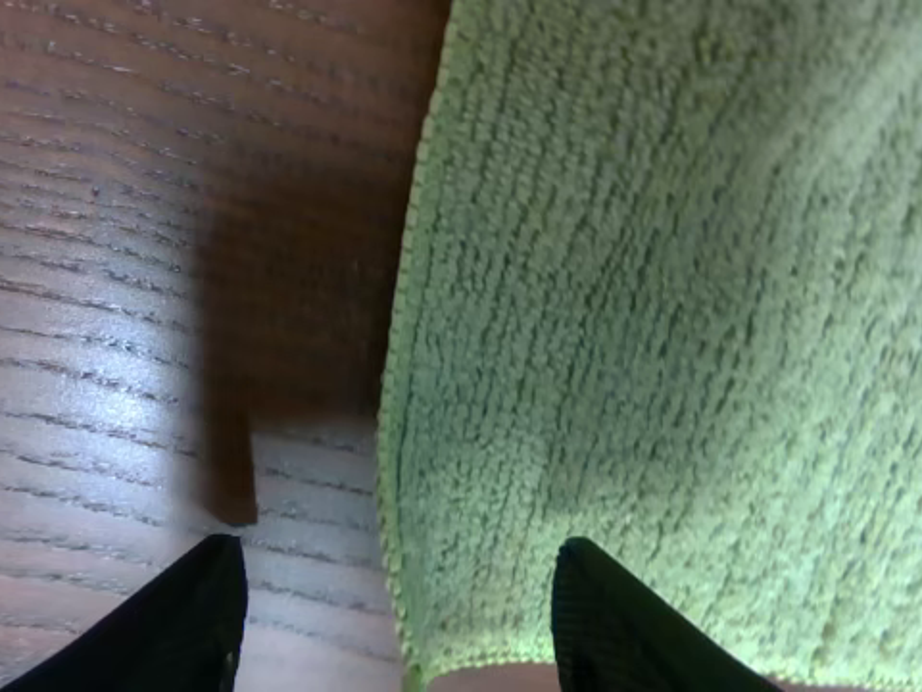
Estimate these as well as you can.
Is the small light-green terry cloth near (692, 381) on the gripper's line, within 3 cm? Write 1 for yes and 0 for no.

0

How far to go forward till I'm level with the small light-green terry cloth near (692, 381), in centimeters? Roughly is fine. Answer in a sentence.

Ignoring sideways offset, the small light-green terry cloth near (692, 381) is ahead of the fingertips along the gripper's axis by 2 cm.

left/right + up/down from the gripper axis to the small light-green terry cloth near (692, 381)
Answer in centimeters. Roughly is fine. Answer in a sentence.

The in-plane displacement from the gripper axis to the small light-green terry cloth near (692, 381) amounts to 5 cm right and 2 cm up.

